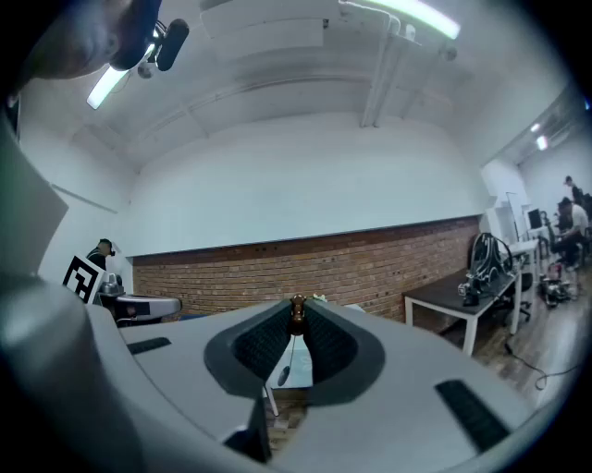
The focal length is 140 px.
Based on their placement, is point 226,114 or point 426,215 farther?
point 226,114

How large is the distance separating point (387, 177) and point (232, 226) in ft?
5.342

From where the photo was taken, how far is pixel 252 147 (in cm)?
144.1

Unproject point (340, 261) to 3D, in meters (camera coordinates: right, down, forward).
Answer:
(0.408, 0.256, 1.253)

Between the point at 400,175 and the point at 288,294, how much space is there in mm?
1685

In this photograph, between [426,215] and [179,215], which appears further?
[179,215]

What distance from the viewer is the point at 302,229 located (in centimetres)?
120.4

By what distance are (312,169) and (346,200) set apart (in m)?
0.460

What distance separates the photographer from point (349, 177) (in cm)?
126.8

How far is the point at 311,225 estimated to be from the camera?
120.3 centimetres

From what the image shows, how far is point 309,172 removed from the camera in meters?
1.312

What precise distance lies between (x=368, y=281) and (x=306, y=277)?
1.932 feet

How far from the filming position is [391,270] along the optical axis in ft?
3.906

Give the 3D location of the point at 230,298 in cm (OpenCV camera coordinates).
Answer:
(-66.8, 65.1, 125.6)

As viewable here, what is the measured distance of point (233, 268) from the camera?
131.8 cm

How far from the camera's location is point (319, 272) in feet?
4.104
